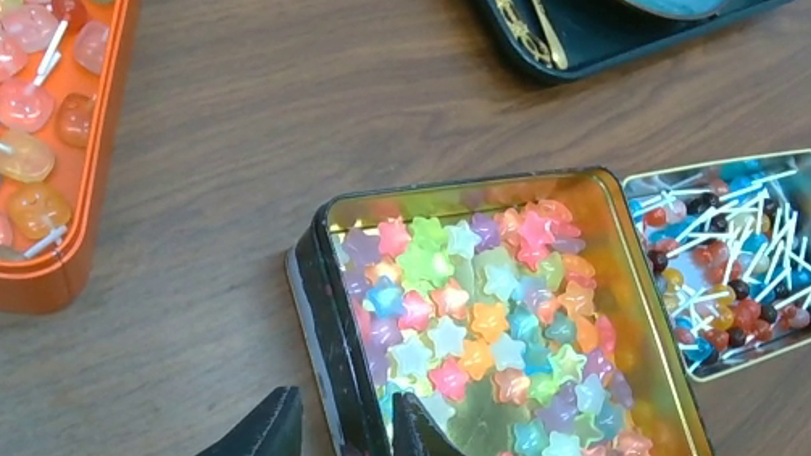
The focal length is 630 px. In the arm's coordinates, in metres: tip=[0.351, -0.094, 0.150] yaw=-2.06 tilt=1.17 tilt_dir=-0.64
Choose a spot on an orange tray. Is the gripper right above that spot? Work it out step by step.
Orange tray: pixel (42, 286)
Spot straight below the gripper: (246, 444)
Gap right in the picture ≈ -0.084 m
Gap up in the picture ≈ 0.051 m
Picture right, in the arm's axes = (cos(yaw), sin(yaw)) = (cos(-2.06), sin(-2.06)) = (-0.470, -0.883)
Picture up, in the arm's axes = (-sin(yaw), cos(yaw)) = (0.883, -0.470)
Move = gap right × picture right + gap up × picture up = -0.084 × (-0.470, -0.883) + 0.051 × (0.883, -0.470) = (0.085, 0.050) m
Target = tip + move = (0.351, -0.094) + (0.085, 0.050) = (0.436, -0.044) m
Length of the move = √(0.085² + 0.050²) = 0.099 m
Lined up (within 0.02 m)? 0.099 ≥ 0.02, so no
